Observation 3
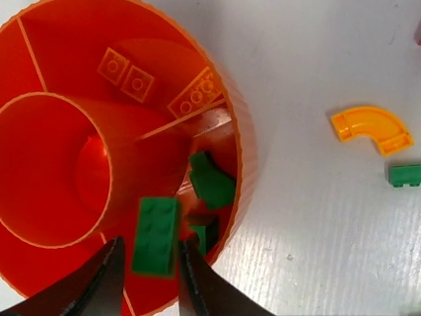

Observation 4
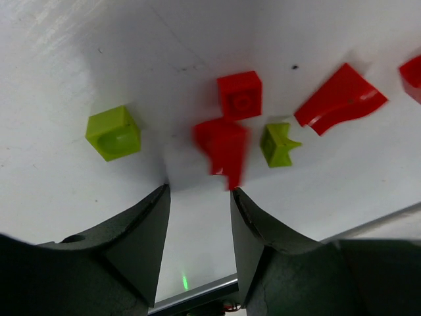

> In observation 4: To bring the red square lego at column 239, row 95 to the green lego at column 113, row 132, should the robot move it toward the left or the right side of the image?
left
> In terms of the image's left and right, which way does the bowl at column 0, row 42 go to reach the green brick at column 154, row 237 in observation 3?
right
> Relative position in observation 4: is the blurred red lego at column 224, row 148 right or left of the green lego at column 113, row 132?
right
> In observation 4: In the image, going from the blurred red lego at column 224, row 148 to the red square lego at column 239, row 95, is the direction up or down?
up
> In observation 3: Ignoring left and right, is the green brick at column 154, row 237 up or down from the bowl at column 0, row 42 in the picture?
down
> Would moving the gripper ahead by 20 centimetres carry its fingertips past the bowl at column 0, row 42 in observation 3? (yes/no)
Yes
